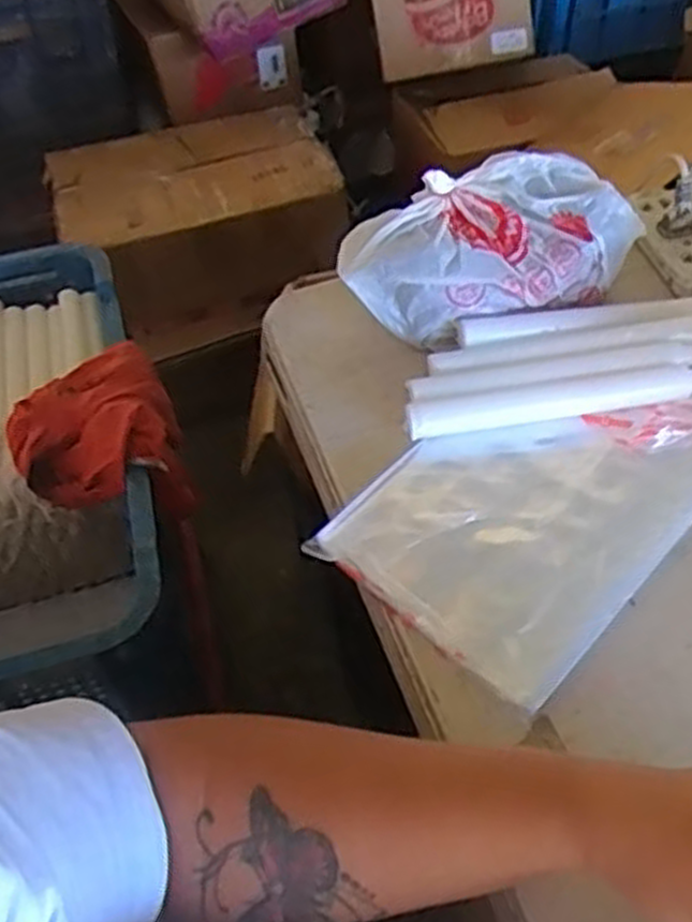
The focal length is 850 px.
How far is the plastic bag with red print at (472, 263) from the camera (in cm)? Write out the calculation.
Edges: (346, 286), (627, 199)
Actual span: about 20.3 cm
Span in the image = sqrt((627 - 346)^2 + (286 - 199)^2) = 294 px
Depth = focal length * actual span / span in the image = 850 * 20.3 / 294 = 58.7 cm
